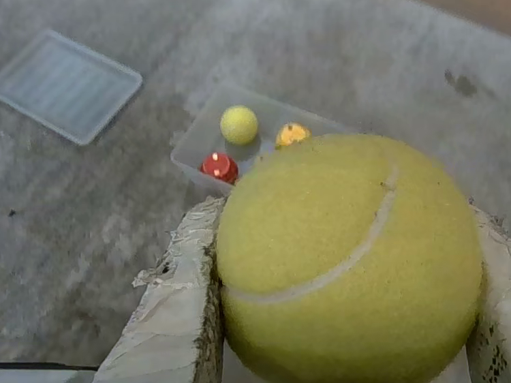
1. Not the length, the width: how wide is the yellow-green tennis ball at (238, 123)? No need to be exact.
Roughly 7 centimeters.
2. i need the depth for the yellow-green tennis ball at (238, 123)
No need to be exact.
Roughly 76 centimeters.
